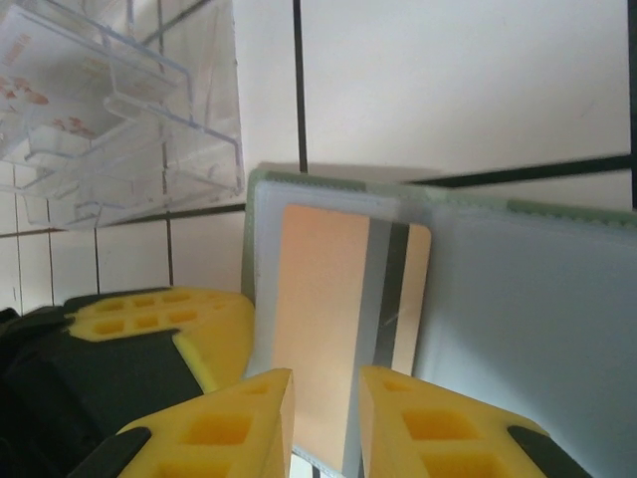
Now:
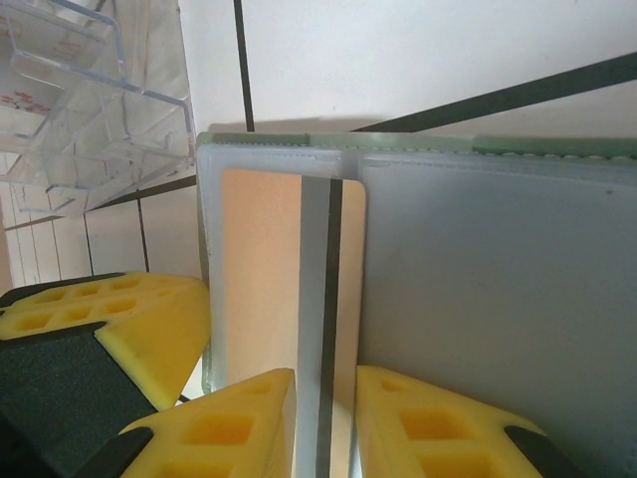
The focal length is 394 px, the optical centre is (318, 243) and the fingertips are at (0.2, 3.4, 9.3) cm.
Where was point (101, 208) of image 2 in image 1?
[118, 225]
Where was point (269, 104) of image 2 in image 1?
[322, 150]
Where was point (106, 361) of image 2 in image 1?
[178, 364]
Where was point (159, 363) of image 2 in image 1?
[219, 368]
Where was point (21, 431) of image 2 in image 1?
[97, 424]
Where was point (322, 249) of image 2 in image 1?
[380, 275]
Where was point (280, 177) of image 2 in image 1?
[346, 217]
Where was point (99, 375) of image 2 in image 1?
[171, 375]
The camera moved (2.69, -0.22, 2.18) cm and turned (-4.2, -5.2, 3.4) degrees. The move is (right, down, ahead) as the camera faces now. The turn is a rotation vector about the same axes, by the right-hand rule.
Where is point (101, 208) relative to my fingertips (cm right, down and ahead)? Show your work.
Match in image 1: (118, 225)
Lens distortion: small
Without the rotation = (118, 225) rotated by (4.2, 5.2, -3.4) degrees = (159, 208)
Shift in x = 159 - 101 = 58 px
Pixels from centre = 159 - 318 = -159 px
Depth = (focal length × move right - pixels from centre × move ahead) / shift = (394 × 2.69 - (-159) × 2.18) / 58 = (1059.86 - (-346.62)) / 58 = 1406.48 / 58 = 24.2 cm
Right of the camera = (x - centre x) × depth / focal length = (101 - 318) × 24.2 / 394 = -13.3 cm
Down from the camera = (y - centre y) × depth / focal length = (208 - 243) × 24.2 / 394 = -2.1 cm
Offset = (right, down, depth) - fingertips = (-13.3, -2.1, 24.2) - (0.2, 3.4, 9.3) = (-13.5, -5.5, 14.9) cm
Would closing now pinch that exact spot? no
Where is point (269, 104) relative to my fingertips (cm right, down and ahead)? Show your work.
Match in image 1: (322, 150)
Lens distortion: small
Without the rotation = (322, 150) rotated by (4.2, 5.2, -3.4) degrees = (352, 117)
Shift in x = 352 - 269 = 83 px
Pixels from centre = 352 - 318 = 34 px
Depth = (focal length × move right - pixels from centre × move ahead) / shift = (394 × 2.69 - 34 × 2.18) / 83 = (1059.86 - 74.12) / 83 = 985.74 / 83 = 11.9 cm
Right of the camera = (x - centre x) × depth / focal length = (269 - 318) × 11.9 / 394 = -1.5 cm
Down from the camera = (y - centre y) × depth / focal length = (104 - 243) × 11.9 / 394 = -4.2 cm
Offset = (right, down, depth) - fingertips = (-1.5, -4.2, 11.9) - (0.2, 3.4, 9.3) = (-1.7, -7.6, 2.6) cm
Would closing now pinch that exact spot? no
